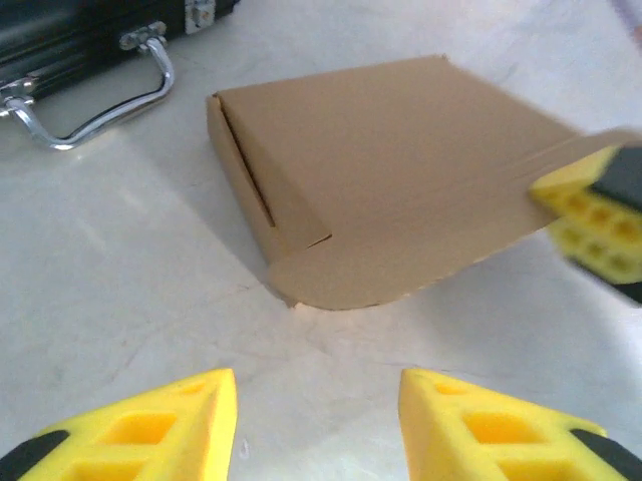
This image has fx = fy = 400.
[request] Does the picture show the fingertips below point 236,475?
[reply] no
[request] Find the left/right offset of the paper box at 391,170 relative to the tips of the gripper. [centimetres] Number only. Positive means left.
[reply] -4.1
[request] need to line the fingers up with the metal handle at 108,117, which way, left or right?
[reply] left
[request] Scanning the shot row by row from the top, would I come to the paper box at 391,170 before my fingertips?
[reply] yes
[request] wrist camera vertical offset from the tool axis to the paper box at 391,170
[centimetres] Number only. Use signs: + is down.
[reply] -1.3
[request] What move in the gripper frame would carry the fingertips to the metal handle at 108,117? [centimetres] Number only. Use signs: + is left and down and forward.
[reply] 13.8, -3.3, 20.2
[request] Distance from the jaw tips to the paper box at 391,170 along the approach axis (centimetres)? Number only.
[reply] 14.0
